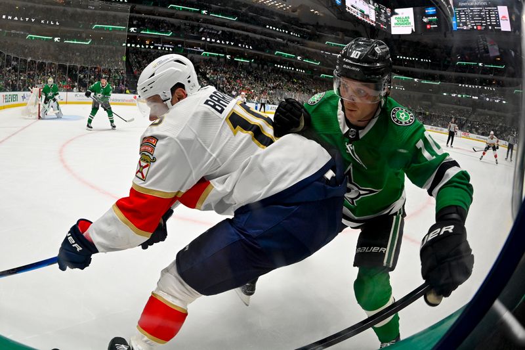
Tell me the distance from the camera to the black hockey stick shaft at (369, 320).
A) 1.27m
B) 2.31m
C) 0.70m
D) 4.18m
B
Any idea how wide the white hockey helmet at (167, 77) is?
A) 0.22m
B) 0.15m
A
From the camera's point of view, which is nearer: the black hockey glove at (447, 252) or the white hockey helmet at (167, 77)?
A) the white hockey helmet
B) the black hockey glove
B
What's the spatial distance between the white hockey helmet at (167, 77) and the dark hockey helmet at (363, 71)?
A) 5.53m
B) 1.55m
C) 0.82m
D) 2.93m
C
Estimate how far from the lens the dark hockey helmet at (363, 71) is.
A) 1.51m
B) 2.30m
B
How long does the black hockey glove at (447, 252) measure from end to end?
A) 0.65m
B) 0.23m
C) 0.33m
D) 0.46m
C
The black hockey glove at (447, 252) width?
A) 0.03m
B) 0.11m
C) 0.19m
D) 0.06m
C
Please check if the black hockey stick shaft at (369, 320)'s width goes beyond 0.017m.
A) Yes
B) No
A
